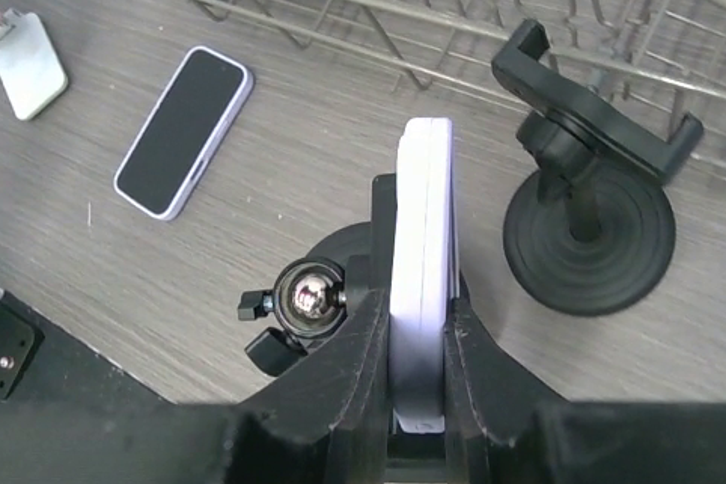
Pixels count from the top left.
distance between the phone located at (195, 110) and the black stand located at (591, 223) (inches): 13.8
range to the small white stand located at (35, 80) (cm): 57.9
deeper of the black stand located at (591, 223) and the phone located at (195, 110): phone
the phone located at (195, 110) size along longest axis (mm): 149
